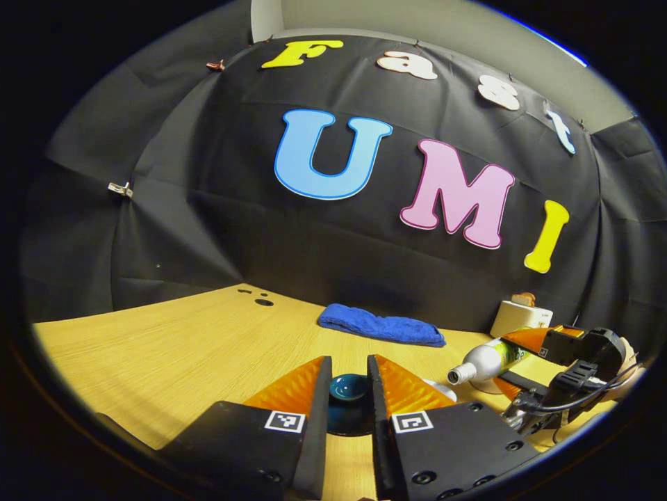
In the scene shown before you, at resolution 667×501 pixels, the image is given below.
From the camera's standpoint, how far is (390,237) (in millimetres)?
664

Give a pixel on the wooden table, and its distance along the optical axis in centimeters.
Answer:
[184,354], 22.8 centimeters

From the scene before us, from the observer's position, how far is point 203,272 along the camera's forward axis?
68.6cm

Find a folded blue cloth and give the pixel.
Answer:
(382, 327)

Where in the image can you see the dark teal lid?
(349,388)

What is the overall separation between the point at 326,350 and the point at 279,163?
595 millimetres

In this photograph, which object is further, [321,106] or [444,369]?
[321,106]

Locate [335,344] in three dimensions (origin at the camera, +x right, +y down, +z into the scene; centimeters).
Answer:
(0.0, 22.3, 43.7)

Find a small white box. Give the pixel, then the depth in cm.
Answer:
[521,316], 51.4 cm

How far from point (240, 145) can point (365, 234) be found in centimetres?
54.2

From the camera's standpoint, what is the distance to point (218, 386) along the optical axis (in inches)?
7.56

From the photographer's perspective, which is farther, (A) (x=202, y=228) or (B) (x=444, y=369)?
(A) (x=202, y=228)

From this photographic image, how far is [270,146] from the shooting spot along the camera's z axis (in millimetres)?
632

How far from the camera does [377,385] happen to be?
9.0cm

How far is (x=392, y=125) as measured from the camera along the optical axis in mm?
619

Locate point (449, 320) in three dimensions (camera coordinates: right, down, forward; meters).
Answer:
(0.404, 0.280, 0.679)

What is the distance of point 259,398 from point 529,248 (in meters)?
0.932

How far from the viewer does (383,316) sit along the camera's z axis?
699mm

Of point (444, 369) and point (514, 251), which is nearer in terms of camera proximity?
point (444, 369)

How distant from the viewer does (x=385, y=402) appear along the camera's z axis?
7.3 cm

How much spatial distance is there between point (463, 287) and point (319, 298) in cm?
49.2
